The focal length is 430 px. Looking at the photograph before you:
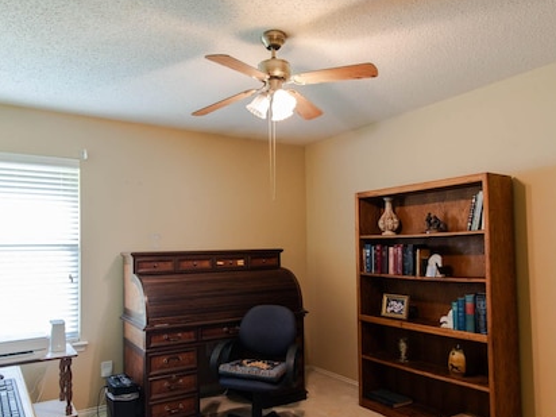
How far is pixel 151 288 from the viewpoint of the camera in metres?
3.12

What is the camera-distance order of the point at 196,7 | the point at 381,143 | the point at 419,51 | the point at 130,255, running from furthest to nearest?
1. the point at 381,143
2. the point at 130,255
3. the point at 419,51
4. the point at 196,7

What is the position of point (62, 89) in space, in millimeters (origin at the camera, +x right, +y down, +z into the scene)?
(-1524, -833, 2974)

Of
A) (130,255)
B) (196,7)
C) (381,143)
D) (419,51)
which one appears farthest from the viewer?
(381,143)

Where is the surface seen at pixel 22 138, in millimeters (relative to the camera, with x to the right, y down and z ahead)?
(-2022, -550, 3278)

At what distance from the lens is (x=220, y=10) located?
207cm

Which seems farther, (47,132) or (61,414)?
(47,132)

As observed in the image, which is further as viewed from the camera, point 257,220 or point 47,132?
point 257,220

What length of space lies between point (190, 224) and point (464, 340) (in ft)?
8.28

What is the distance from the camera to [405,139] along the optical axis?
3.79 meters

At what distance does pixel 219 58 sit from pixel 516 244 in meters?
2.38

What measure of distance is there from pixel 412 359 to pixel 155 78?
9.76 feet

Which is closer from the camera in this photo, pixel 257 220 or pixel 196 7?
pixel 196 7

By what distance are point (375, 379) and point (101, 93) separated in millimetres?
3256

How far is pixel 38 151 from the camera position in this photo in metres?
3.34

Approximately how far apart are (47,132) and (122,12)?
177cm

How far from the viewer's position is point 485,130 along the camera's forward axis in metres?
3.26

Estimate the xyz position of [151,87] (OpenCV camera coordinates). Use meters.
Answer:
(-0.89, -0.84, 2.99)

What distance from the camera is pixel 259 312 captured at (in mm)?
3381

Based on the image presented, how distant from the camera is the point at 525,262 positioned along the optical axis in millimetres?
2983

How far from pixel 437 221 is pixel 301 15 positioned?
191 cm

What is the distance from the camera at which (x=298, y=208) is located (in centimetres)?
479

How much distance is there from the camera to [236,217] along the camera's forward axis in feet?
14.2
